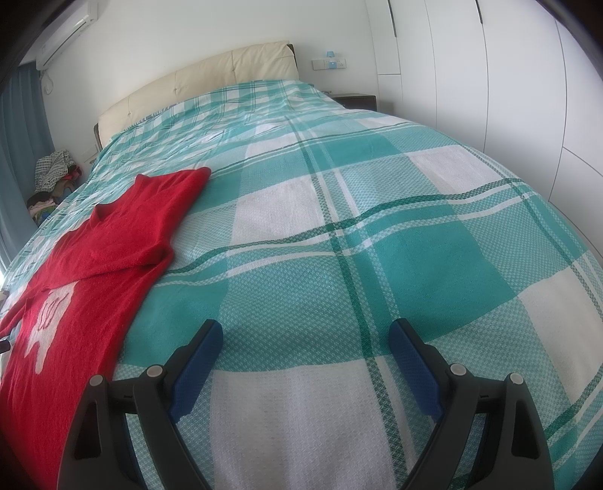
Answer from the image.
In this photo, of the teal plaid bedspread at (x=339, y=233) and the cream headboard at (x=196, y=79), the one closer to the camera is the teal plaid bedspread.
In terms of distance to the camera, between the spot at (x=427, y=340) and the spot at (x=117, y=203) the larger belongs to the spot at (x=117, y=203).
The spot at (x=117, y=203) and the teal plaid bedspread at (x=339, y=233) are 40.2 cm apart.
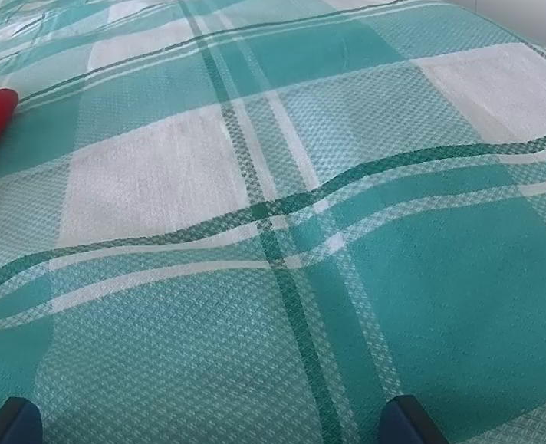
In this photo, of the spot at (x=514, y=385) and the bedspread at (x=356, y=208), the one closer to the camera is the spot at (x=514, y=385).
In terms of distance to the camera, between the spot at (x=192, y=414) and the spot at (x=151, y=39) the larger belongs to the spot at (x=151, y=39).
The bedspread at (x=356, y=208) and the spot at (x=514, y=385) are 7.6 cm apart.
